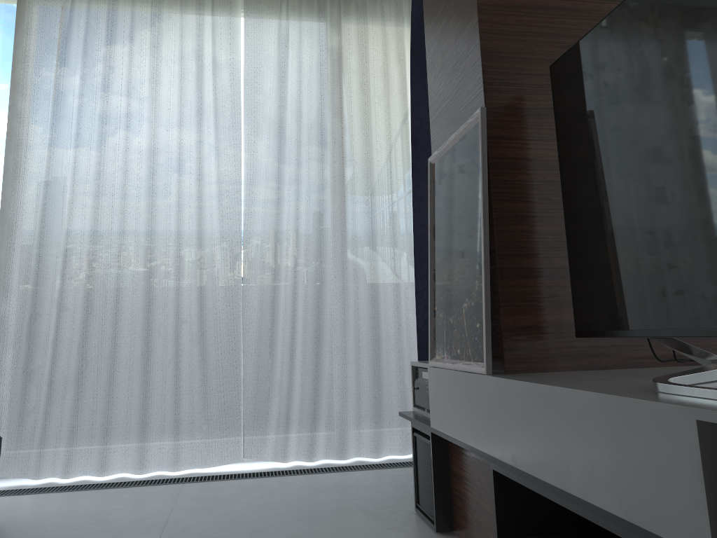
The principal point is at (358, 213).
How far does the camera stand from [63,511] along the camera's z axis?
2.32 meters

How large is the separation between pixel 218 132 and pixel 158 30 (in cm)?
63

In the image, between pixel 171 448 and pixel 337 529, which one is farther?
pixel 171 448

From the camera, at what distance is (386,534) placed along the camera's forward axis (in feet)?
6.33

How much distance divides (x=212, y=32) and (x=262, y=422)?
2035 mm

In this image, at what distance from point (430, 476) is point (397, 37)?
2.40m

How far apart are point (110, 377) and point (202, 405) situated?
0.44 m

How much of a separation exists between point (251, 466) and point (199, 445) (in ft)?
0.91

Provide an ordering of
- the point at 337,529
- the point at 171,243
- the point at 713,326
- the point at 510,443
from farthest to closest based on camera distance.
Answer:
the point at 171,243 > the point at 337,529 > the point at 510,443 > the point at 713,326

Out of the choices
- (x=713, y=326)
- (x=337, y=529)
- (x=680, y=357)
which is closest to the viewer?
(x=713, y=326)

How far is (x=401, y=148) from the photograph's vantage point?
3437 mm

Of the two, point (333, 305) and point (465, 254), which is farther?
point (333, 305)

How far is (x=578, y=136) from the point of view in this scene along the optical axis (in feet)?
4.89

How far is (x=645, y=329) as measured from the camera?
1233 millimetres

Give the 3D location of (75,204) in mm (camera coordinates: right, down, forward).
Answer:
(-1401, -47, 3059)

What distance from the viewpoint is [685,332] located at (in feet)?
3.68

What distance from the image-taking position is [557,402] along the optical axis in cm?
117

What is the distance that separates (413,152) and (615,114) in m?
2.08

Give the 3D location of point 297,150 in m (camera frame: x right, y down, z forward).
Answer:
(-0.33, -0.34, 3.30)

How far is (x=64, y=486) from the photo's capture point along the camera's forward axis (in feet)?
8.89

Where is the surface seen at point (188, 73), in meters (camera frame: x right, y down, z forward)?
(-0.91, -0.75, 3.31)

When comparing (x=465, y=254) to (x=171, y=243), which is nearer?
(x=465, y=254)

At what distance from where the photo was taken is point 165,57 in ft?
10.8
